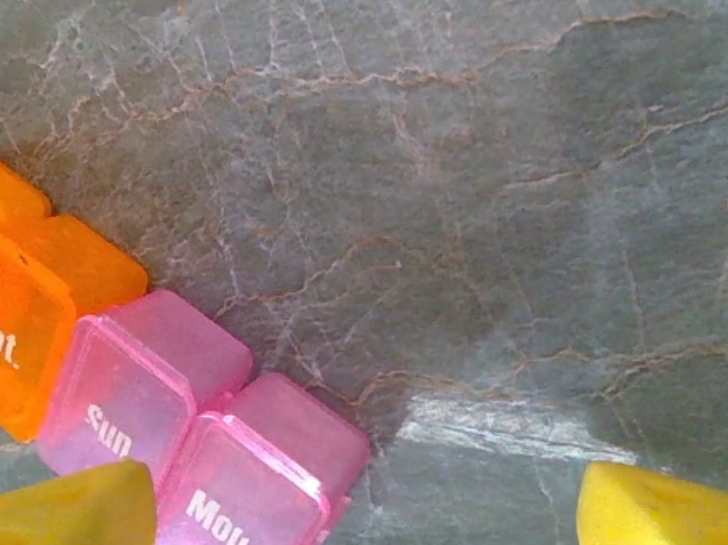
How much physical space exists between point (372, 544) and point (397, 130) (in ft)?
0.274

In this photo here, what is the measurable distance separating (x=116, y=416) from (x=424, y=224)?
0.217 feet

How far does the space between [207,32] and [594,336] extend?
86 mm

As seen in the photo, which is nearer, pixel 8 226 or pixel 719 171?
pixel 719 171

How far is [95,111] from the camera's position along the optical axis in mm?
127

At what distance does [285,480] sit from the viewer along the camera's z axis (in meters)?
0.105

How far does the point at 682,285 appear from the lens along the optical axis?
9.4cm

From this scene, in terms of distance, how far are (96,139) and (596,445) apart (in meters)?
0.113

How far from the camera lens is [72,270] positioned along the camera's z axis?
0.117 m

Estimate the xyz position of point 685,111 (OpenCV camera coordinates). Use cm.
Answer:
(4.6, -2.3, 8.7)

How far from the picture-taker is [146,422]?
0.369ft

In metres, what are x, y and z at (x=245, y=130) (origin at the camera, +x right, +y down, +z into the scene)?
(-0.022, -0.026, 0.115)

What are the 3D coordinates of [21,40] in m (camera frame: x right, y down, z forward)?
(-0.072, -0.049, 0.130)

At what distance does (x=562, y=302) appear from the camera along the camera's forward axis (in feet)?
0.333

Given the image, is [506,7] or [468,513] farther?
[468,513]

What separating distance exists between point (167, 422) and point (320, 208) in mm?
47

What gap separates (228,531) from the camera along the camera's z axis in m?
0.112

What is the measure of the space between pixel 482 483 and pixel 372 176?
0.060 m

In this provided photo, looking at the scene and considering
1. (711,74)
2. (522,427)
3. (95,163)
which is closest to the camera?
(711,74)

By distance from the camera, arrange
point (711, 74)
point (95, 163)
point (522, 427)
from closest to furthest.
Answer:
point (711, 74)
point (522, 427)
point (95, 163)

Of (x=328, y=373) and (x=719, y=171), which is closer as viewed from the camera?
(x=719, y=171)

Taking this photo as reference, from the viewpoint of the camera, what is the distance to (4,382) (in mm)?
124

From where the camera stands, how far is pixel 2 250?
11.6 cm
